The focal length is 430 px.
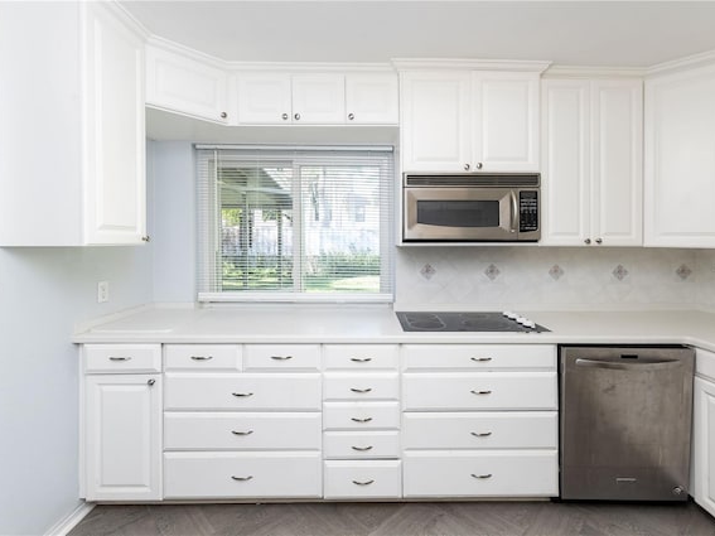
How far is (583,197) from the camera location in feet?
7.89

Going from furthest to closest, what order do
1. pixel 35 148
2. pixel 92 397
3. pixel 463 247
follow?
pixel 463 247 → pixel 92 397 → pixel 35 148

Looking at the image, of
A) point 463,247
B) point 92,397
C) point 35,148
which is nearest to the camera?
point 35,148

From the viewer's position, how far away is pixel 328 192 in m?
2.88

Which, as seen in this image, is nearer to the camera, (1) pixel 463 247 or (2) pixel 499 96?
(2) pixel 499 96

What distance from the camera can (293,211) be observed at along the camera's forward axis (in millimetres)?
2884

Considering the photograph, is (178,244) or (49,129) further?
(178,244)

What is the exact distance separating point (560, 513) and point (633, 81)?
7.70ft

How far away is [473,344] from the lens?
6.89 ft

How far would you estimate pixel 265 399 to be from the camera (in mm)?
2083

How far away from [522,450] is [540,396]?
28cm

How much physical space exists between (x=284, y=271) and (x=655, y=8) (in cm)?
237

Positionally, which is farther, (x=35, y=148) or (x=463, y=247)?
(x=463, y=247)

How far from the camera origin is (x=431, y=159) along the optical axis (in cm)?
235

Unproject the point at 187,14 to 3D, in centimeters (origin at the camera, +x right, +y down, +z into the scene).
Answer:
(-75, -112, 188)

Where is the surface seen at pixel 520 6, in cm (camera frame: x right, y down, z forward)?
(69, -111, 180)

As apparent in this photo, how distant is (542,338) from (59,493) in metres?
2.37

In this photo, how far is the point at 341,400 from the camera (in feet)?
6.89

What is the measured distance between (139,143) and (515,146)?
6.40 feet

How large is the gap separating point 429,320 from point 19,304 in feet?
6.35

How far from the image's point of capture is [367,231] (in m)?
2.90

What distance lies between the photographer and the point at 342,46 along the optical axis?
2129 mm

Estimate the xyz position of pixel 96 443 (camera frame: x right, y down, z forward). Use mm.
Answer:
(-1258, 845, 2049)
